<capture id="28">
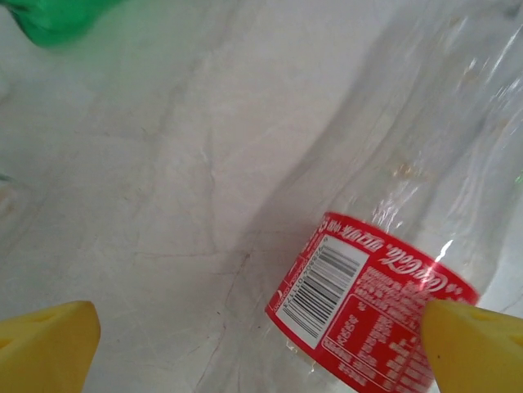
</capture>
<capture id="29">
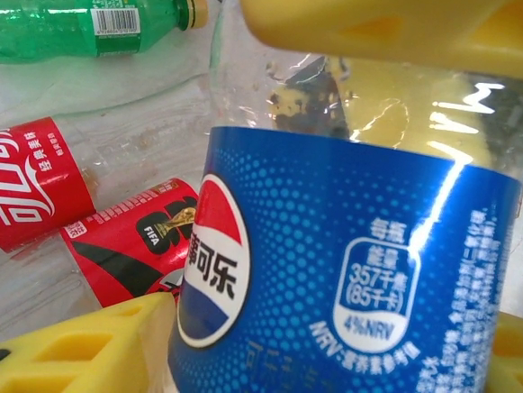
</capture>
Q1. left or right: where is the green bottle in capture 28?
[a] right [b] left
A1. b

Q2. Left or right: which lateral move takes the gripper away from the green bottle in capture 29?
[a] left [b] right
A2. b

